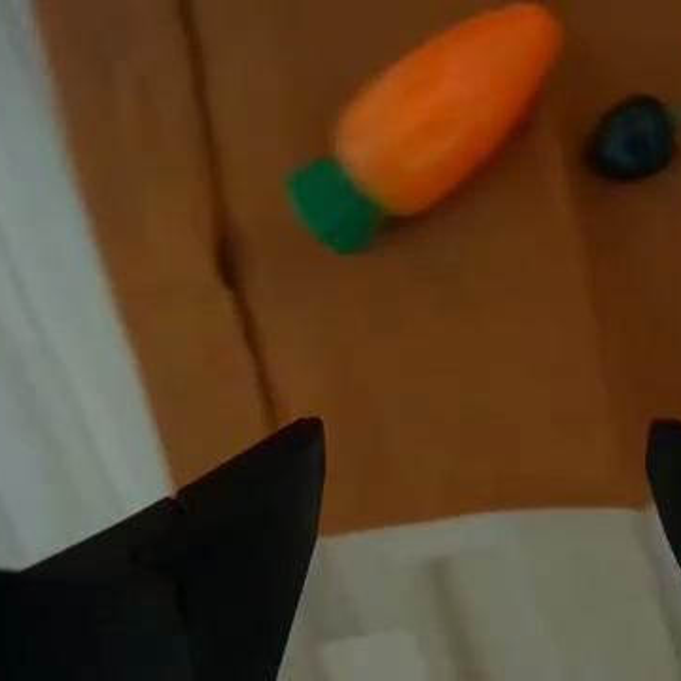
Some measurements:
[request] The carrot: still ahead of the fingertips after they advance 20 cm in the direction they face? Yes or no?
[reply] No.
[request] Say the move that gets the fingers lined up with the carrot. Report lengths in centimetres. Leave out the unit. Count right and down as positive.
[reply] [-1.1, -5.8]
